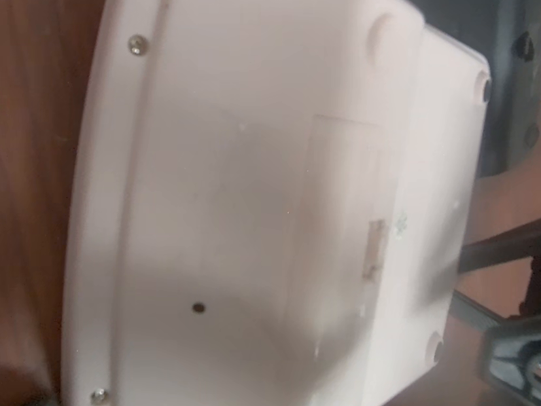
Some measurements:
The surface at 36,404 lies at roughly 9.4cm from the camera.
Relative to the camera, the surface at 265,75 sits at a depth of 8.5cm.
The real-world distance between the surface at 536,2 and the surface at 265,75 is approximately 15.0cm.
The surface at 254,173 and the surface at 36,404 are 6.3cm apart.
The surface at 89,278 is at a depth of 9.0cm.
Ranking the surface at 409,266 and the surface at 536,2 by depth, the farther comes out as the surface at 536,2.
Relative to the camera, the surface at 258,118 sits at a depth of 8.5cm.
